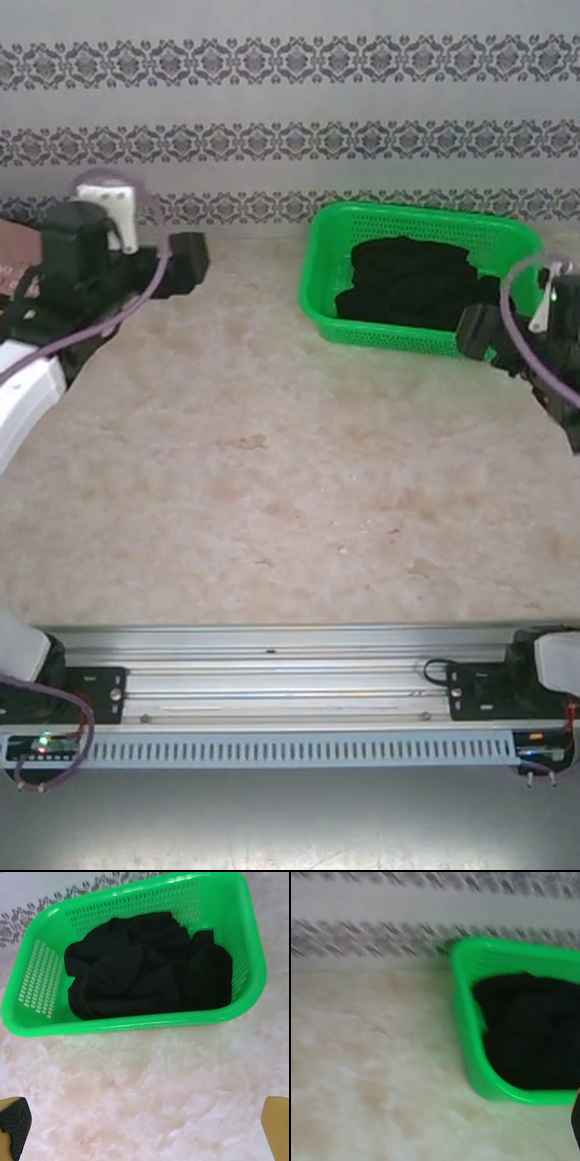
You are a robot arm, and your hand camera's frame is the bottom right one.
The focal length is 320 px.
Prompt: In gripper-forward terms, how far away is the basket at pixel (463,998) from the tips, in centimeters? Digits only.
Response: 30.4

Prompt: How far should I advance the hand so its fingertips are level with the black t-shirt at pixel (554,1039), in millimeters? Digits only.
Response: 292

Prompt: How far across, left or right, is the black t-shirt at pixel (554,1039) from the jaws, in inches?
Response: 7.7 to the right

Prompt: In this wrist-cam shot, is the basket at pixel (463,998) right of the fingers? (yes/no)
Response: yes

